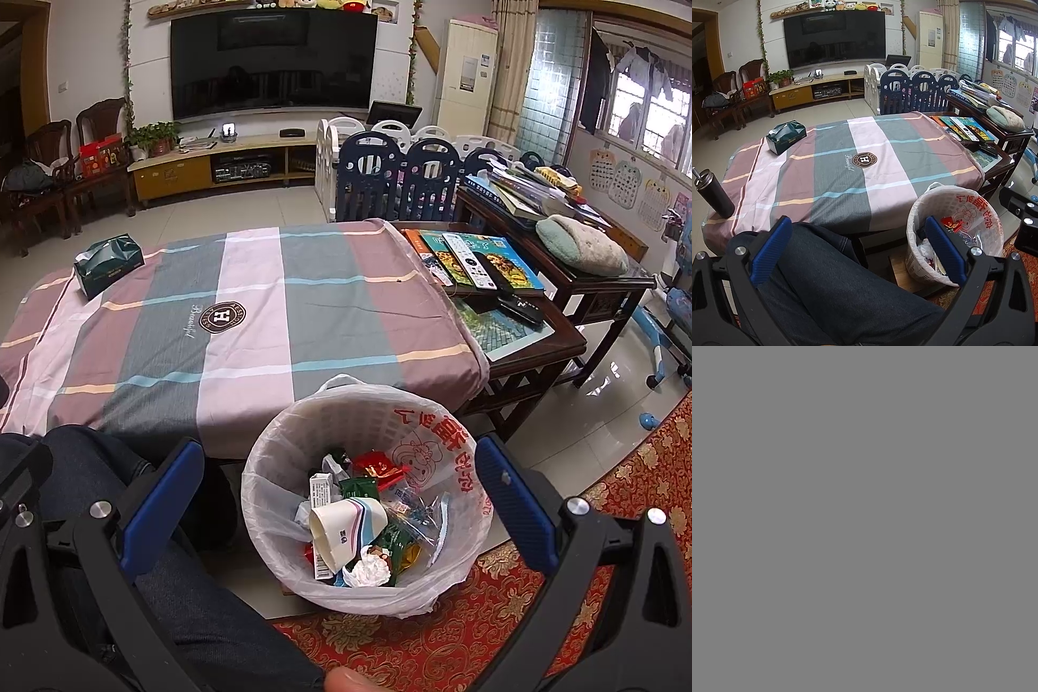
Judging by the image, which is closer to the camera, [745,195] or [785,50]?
[745,195]

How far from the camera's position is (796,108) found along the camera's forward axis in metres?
2.30

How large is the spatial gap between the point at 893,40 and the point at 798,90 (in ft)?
6.21

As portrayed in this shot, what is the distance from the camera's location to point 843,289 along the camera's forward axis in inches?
7.85

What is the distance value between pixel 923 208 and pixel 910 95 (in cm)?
167.6

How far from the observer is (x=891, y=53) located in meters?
2.34

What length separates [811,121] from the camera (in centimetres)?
189.9

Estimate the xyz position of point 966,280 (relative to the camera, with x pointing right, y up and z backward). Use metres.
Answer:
(0.044, -0.046, -0.049)

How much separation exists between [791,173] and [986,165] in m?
0.72

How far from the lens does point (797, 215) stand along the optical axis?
0.38 m

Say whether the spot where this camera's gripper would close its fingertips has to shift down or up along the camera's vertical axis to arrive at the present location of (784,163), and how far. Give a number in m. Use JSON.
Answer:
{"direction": "up", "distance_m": 0.065}

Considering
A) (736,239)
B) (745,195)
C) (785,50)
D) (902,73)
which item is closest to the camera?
(736,239)

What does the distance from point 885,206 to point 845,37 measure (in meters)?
2.77

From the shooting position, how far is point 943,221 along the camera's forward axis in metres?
0.46

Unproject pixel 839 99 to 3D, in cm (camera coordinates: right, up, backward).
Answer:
(-40.0, 117.3, -242.3)

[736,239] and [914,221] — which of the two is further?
[914,221]

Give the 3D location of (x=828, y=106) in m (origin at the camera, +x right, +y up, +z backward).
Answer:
(-0.528, 0.978, -2.229)

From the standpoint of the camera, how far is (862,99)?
94.62 inches

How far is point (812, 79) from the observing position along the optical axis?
6.989 ft

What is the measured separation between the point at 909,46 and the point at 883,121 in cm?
276.2

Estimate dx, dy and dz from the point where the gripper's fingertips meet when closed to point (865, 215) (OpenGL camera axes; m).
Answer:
(0.009, -0.071, -0.261)

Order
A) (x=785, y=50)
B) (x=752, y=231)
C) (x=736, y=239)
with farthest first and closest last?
1. (x=785, y=50)
2. (x=752, y=231)
3. (x=736, y=239)

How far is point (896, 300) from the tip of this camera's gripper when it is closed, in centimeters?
18.3

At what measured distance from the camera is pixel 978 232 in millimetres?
382

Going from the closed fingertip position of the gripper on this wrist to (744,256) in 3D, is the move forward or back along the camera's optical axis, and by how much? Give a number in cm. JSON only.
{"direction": "back", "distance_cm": 7.5}

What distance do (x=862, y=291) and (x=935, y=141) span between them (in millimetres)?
599
